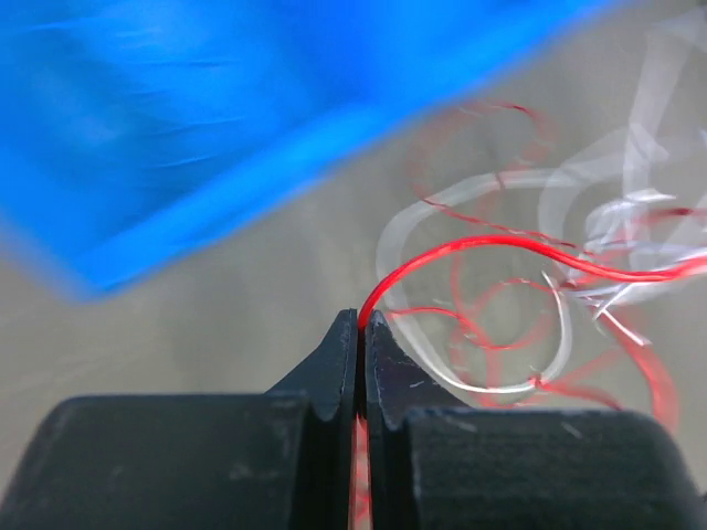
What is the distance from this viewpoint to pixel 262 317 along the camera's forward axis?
0.223m

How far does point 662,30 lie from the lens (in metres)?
0.312

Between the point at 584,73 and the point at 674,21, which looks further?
the point at 674,21

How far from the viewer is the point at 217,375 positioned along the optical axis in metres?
0.215

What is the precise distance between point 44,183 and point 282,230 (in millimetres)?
104

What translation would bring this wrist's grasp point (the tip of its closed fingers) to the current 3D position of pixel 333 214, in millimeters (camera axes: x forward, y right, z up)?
(88, -15, 47)

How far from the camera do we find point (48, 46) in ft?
0.677

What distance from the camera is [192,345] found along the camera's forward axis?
0.214 meters

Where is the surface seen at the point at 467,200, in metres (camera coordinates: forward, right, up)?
(0.260, 0.065, 0.039)

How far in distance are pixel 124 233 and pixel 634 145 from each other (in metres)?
0.319

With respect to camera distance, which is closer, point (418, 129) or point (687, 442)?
point (418, 129)

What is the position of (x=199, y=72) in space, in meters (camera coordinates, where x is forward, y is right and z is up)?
(0.224, -0.084, 0.101)

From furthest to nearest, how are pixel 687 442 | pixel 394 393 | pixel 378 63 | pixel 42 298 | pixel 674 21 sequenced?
pixel 674 21 → pixel 687 442 → pixel 42 298 → pixel 378 63 → pixel 394 393

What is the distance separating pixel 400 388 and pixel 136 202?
18.2 cm

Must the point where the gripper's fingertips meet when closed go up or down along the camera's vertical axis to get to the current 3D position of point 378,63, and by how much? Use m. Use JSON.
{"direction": "up", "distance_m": 0.098}

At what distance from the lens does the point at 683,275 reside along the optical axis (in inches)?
11.71

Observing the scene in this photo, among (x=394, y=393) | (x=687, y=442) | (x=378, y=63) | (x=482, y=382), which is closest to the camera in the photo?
(x=394, y=393)

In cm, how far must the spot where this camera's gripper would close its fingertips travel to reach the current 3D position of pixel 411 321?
9.9

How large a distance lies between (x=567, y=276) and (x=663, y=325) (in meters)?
0.083

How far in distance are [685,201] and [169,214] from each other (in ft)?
1.103

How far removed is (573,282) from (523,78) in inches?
5.32

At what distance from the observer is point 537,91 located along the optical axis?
0.280 m

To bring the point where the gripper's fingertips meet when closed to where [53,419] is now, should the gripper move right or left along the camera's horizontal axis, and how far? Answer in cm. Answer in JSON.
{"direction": "left", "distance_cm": 2.5}

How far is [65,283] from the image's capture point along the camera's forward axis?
0.661 ft

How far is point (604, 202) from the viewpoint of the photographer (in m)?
0.286

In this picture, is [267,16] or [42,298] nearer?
[42,298]

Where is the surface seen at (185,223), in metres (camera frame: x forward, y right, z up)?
(0.166, -0.067, 0.016)
